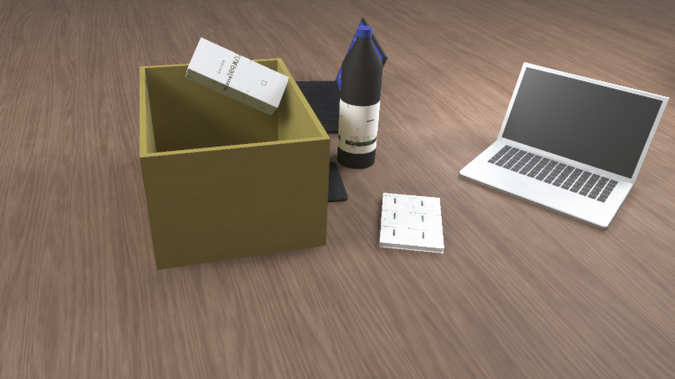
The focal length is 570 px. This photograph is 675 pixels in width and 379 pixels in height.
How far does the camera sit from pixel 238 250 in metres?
1.002

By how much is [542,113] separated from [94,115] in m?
1.128

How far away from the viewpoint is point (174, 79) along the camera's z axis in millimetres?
1204

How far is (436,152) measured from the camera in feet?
4.534

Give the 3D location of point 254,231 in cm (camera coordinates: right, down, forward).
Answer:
(-14.5, 7.4, 99.1)

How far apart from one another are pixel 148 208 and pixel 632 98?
1041mm

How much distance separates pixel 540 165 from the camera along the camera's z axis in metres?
1.320

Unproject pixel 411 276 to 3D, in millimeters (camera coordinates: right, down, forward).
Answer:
(127, 151, 989)

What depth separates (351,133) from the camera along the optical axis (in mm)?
1252

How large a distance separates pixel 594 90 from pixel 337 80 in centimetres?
70.4

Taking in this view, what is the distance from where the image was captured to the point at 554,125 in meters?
1.353

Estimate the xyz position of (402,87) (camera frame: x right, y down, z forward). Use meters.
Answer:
(0.196, -0.308, 1.726)

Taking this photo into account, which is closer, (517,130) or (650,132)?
(650,132)

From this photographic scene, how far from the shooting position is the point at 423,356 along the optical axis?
0.841 m

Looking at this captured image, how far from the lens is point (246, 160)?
0.913m

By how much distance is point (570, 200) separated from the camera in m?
1.198

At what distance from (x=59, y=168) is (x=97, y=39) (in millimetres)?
926

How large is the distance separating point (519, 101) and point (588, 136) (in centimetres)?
18.2

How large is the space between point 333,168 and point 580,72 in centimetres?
108.6
